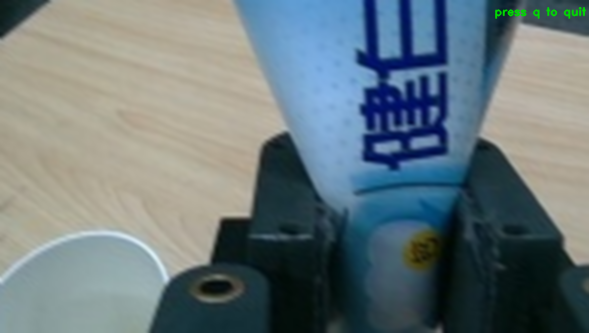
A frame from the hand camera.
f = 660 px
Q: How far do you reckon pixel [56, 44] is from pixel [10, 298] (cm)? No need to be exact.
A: 32
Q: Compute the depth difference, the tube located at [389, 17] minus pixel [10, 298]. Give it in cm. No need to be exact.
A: -18
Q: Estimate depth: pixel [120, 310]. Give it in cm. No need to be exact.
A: 28
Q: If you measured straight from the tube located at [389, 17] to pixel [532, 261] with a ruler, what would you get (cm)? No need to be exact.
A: 3
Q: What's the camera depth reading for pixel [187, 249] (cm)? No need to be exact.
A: 37
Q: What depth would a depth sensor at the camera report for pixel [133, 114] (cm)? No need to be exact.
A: 45
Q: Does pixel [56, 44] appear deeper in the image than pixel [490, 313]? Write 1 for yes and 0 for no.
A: 1
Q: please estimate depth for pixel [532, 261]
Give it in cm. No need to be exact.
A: 7
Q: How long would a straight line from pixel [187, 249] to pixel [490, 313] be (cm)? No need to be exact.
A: 31
